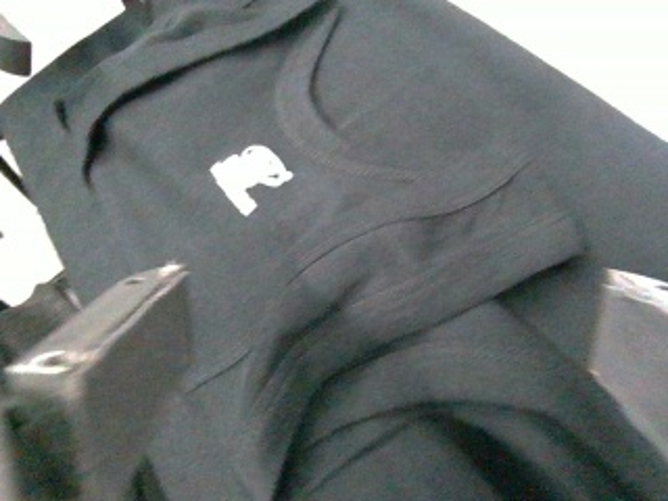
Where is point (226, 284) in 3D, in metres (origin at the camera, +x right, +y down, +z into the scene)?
(-0.039, 0.012, 0.164)

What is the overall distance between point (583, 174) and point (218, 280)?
0.434ft

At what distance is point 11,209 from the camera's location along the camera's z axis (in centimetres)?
112.8

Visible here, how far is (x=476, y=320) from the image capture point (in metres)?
0.129

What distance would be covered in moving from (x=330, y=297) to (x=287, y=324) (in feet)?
0.056

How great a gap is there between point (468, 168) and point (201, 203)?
4.02 inches

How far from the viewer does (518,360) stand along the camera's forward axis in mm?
124

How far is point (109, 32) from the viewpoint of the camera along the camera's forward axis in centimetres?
27.6

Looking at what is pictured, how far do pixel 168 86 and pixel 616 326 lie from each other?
0.198 meters

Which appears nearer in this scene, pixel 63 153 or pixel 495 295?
pixel 495 295

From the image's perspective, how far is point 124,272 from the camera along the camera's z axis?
0.196 meters

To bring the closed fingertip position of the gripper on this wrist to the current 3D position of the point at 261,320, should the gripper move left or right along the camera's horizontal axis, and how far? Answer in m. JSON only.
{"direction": "left", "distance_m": 0.035}

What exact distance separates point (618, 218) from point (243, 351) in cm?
13.1

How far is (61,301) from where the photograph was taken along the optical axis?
32.0 centimetres

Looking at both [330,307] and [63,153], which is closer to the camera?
[330,307]

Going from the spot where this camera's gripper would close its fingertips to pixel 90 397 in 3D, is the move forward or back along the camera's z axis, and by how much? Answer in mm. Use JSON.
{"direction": "back", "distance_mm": 51}

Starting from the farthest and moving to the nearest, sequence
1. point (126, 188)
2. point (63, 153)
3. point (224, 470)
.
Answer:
point (63, 153) > point (126, 188) > point (224, 470)

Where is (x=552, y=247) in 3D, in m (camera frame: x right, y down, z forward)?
(0.065, -0.001, 0.134)

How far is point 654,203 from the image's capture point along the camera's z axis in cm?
14.0

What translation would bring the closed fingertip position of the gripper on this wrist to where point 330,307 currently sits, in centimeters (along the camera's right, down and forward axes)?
(-1.2, 0.9, 2.7)

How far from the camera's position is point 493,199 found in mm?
146

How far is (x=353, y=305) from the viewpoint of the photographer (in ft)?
0.453

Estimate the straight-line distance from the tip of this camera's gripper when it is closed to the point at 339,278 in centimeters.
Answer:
2.8

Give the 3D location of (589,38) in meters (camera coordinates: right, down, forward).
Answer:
(0.102, -0.085, 0.178)

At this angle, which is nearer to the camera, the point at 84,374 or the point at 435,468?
the point at 84,374

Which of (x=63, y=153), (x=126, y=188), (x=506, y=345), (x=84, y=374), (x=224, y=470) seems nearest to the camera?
(x=84, y=374)

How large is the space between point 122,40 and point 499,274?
25.7cm
